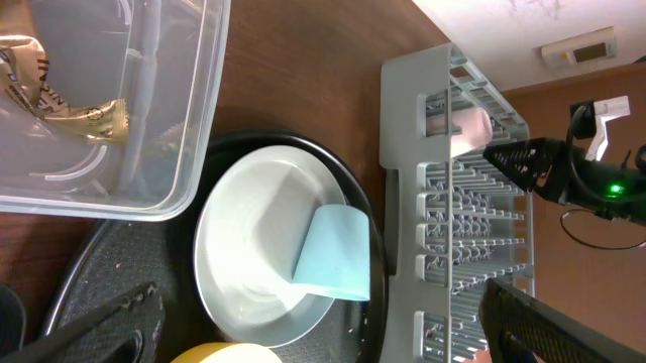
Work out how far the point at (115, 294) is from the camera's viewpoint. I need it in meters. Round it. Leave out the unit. 0.23
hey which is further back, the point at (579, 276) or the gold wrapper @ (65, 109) point at (579, 276)
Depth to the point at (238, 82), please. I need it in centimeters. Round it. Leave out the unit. 31
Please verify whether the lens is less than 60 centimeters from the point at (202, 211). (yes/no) Yes.
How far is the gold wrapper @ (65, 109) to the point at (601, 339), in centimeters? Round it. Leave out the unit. 24
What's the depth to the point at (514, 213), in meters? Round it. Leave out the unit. 0.76
